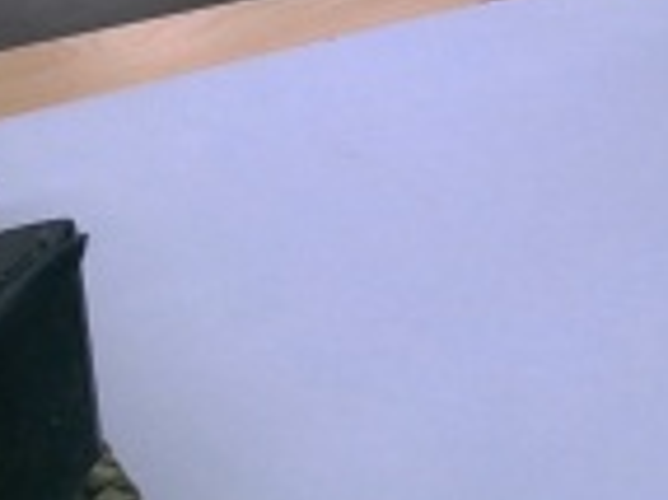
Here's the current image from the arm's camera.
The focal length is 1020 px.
Q1. Nearer to camera: the spot at (249, 492), or the white table seen at (614, 156)?
1: the spot at (249, 492) 2: the white table seen at (614, 156)
A1. 1

Q2. Which of the two, the spot at (371, 16) or the spot at (2, 203), is further from the camera?
1: the spot at (371, 16) 2: the spot at (2, 203)
A2. 1

Q3. Say the depth of the spot at (380, 296).
1: 4 centimeters 2: 9 centimeters 3: 18 centimeters 4: 37 centimeters
A3. 4

Q4. Which has the larger depth value, the spot at (72, 203) or the spot at (142, 422)?
1: the spot at (72, 203) 2: the spot at (142, 422)
A4. 1

Q5. Quick one: depth of the spot at (506, 343)?
1: 52 centimeters 2: 35 centimeters
A5. 2

